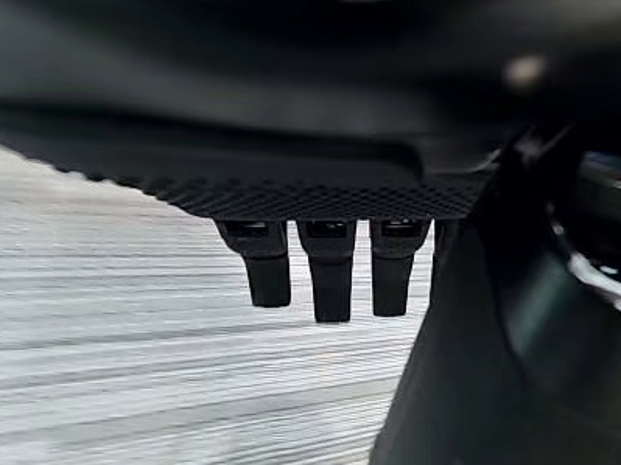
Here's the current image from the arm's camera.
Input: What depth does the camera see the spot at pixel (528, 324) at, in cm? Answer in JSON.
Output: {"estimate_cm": 6}
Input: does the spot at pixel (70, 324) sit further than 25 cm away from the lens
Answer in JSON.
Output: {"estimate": true}
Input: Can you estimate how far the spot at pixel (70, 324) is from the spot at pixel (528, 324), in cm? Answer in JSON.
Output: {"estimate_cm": 61}
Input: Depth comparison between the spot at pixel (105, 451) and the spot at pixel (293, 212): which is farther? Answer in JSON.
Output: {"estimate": "spot at pixel (105, 451)"}
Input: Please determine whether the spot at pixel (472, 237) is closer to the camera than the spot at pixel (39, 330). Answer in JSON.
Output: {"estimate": true}
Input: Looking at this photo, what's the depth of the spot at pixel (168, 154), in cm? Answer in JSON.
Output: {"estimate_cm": 7}
